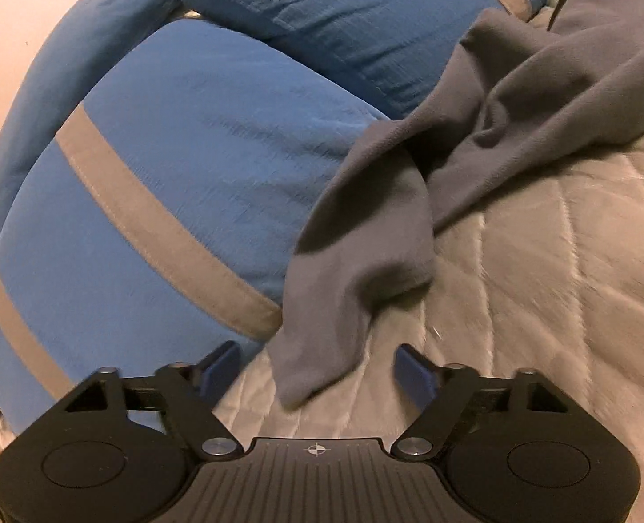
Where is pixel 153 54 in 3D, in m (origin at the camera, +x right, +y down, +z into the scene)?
(-0.150, -0.189, 0.227)

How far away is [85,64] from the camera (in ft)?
0.95

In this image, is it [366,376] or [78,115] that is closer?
[366,376]

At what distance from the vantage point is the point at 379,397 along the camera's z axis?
0.13 m

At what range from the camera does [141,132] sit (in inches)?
8.81

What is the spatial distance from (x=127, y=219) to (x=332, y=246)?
0.17 meters

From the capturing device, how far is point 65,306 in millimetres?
235

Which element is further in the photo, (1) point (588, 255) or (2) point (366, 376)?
(2) point (366, 376)

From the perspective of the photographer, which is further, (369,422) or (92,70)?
(92,70)

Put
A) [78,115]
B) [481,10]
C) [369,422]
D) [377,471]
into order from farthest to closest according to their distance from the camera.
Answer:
[78,115]
[481,10]
[369,422]
[377,471]

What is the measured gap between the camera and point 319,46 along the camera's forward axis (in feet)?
0.79

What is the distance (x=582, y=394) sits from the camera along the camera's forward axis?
0.209ft

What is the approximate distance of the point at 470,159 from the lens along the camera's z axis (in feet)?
0.54

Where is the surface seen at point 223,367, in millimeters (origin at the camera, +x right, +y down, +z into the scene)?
(-37, 40, 115)

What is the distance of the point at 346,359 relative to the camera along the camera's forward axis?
6.40 inches

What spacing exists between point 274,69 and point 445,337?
0.721 ft

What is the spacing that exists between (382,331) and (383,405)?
4.4 centimetres

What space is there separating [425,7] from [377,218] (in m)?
0.20

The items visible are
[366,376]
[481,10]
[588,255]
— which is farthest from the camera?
[481,10]

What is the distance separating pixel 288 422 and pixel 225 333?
0.11 m

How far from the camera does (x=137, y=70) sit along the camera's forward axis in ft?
0.74

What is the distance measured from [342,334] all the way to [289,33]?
9.94 inches

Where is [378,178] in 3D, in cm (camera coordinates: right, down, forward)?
(3.0, -4.4, 17.1)
